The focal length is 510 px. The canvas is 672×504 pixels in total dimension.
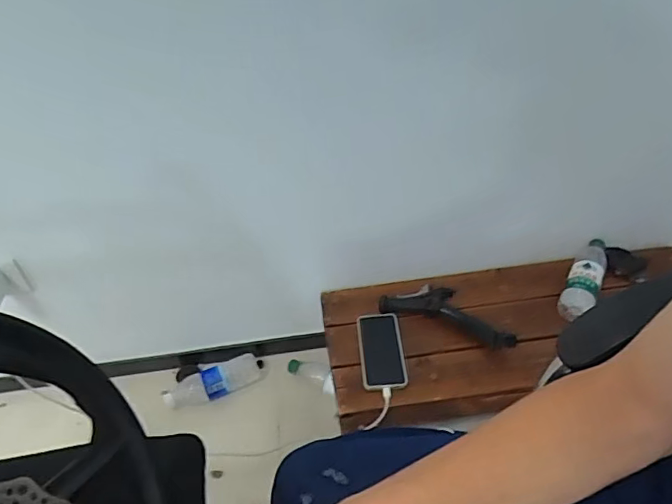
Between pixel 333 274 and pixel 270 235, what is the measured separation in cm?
18.2

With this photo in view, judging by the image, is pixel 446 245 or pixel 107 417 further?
pixel 446 245

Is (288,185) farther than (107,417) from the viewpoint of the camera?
Yes

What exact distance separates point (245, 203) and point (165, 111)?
0.895 ft

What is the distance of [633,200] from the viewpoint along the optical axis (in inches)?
40.82

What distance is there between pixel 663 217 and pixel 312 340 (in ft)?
2.62

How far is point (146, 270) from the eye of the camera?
1.03 metres

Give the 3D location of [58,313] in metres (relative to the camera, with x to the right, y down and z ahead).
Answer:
(-0.575, 0.126, 1.063)

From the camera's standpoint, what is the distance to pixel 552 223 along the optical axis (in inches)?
41.35

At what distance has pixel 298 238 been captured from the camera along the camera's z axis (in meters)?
1.00

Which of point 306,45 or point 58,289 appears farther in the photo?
point 58,289

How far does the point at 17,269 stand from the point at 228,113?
0.59m

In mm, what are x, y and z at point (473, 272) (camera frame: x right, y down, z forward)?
(298, 44, 1116)

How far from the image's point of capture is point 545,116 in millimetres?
838

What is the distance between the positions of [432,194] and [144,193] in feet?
1.64

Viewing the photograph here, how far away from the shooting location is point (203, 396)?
3.699 feet

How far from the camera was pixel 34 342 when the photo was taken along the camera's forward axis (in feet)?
1.44

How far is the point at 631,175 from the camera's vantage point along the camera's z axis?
99.2cm

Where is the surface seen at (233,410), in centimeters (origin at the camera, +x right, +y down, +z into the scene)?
(-22.7, 35.1, 114.3)

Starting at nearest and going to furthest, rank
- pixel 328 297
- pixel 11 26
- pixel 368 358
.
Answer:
pixel 11 26 < pixel 368 358 < pixel 328 297

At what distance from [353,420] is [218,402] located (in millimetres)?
380

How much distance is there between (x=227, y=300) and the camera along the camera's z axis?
3.656 ft

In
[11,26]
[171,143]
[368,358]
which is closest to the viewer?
[11,26]
